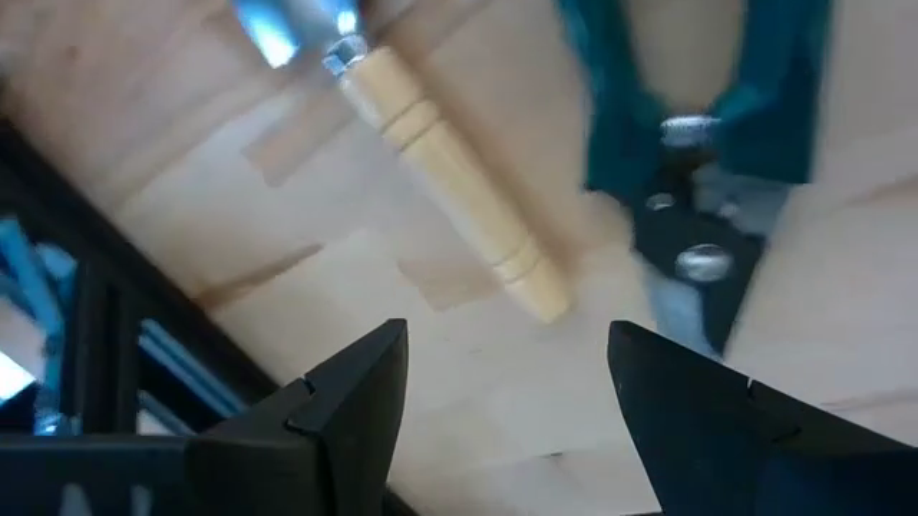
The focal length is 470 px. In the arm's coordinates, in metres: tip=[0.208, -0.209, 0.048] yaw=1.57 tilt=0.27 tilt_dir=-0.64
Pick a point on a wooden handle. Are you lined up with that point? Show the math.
Wooden handle: at (380, 86)
Going straight down, the gripper lands at: (516, 253)
Error right in the picture ≈ -0.041 m
Error up in the picture ≈ 0.048 m
Picture right, in the arm's axes = (cos(yaw), sin(yaw)) = (cos(1.57), sin(1.57)) = (0.001, 1.000)
Picture up, in the arm's axes = (-sin(yaw), cos(yaw)) = (-1.000, 0.001)
Move = error right * picture right + error up * picture up = -0.041 * (0.001, 1.000) + 0.048 * (-1.000, 0.001) = (-0.048, -0.041) m
Target = tip + move = (0.208, -0.209) + (-0.048, -0.041) = (0.160, -0.250) m
Length of the move = sqrt((-0.048)^2 + (-0.041)^2) = 0.063 m
Lined up (within 0.02 m)? 0.063 >= 0.02, so no
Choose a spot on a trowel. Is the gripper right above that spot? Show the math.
Trowel: at (291, 27)
Going straight down, the gripper lands at: (516, 253)
Error right in the picture ≈ -0.066 m
Error up in the picture ≈ 0.062 m
Picture right, in the arm's axes = (cos(yaw), sin(yaw)) = (cos(1.57), sin(1.57)) = (0.001, 1.000)
Picture up, in the arm's axes = (-sin(yaw), cos(yaw)) = (-1.000, 0.001)
Move = error right * picture right + error up * picture up = -0.066 * (0.001, 1.000) + 0.062 * (-1.000, 0.001) = (-0.062, -0.066) m
Target = tip + move = (0.208, -0.209) + (-0.062, -0.066) = (0.146, -0.275) m
Length of the move = sqrt((-0.062)^2 + (-0.066)^2) = 0.091 m
Lined up (within 0.02 m)? 0.091 >= 0.02, so no
